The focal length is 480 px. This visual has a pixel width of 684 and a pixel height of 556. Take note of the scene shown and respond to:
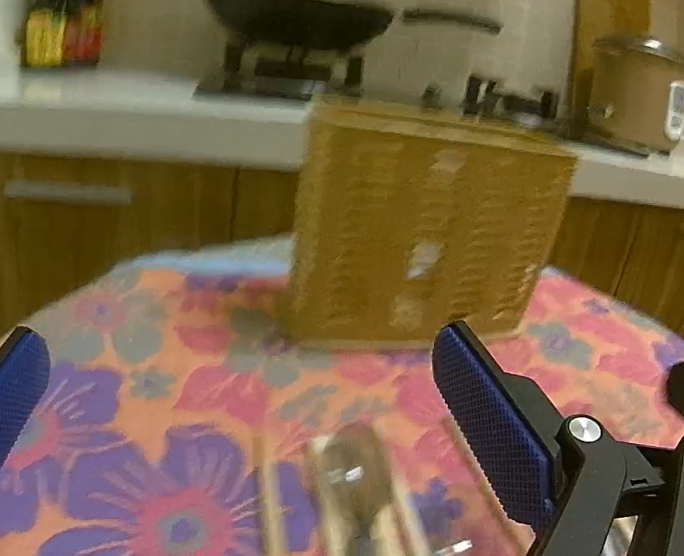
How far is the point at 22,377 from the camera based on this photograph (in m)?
0.085

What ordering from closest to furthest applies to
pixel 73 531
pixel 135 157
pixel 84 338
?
pixel 73 531 < pixel 84 338 < pixel 135 157

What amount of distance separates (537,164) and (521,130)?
67mm

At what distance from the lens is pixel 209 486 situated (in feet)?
0.645

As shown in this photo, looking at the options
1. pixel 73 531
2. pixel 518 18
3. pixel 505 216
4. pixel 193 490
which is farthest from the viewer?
pixel 518 18

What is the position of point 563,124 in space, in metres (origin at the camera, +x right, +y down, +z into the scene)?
(0.441, -0.269, 0.824)

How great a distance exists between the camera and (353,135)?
24.5 cm

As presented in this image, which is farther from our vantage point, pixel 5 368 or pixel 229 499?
pixel 229 499

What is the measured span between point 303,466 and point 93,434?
0.334 ft

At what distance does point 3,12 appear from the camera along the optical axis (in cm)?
52.6

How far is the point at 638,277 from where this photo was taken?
0.696 meters

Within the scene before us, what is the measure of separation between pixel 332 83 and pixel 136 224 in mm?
406

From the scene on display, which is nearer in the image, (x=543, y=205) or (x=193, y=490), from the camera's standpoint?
(x=193, y=490)

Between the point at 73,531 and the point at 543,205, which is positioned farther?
the point at 543,205

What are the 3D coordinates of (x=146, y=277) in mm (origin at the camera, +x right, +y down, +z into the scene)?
(-143, 2, 333)

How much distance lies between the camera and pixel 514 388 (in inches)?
3.54

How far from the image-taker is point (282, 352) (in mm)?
296

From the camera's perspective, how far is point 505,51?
1.052m

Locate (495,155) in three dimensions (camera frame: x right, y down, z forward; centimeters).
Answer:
(9.3, -6.9, 26.9)

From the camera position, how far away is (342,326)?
0.305 meters

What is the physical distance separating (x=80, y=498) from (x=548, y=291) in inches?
16.35

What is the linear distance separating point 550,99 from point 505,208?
578 mm

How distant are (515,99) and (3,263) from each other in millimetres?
839
